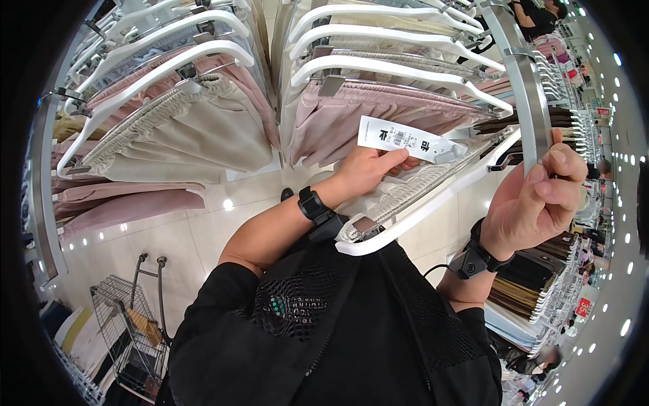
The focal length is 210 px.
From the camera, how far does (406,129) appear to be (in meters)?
0.293

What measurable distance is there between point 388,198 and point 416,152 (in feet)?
0.328

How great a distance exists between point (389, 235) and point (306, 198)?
169 mm

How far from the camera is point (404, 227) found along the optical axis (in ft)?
0.625

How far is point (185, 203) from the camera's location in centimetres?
78.3

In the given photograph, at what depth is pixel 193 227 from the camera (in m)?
1.327

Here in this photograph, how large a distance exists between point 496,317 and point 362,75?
76.82 inches

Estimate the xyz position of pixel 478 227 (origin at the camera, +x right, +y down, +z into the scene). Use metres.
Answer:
(0.189, 0.026, 0.233)

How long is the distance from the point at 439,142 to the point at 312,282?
0.277 metres

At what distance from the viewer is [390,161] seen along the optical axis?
0.967 ft

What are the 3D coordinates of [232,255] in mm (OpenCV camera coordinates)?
(-183, 82, 321)

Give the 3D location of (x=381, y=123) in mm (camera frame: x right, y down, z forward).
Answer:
(65, -127, 288)

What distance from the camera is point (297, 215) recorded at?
328 mm

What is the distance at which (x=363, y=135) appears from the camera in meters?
0.291

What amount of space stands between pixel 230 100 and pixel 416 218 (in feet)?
0.942

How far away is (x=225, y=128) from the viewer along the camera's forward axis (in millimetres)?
336

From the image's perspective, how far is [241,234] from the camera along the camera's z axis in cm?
33.9
